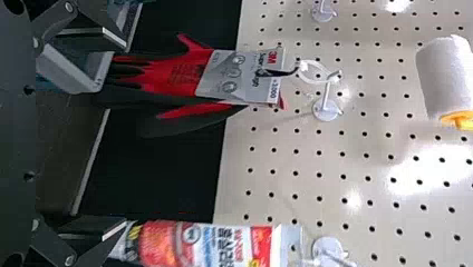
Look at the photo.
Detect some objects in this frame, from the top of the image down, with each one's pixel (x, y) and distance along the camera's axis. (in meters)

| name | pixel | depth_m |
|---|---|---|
| white wall hook | [322, 11] | 0.387 |
| white paint roller | [444, 65] | 0.227 |
| white wall hook | [325, 109] | 0.326 |

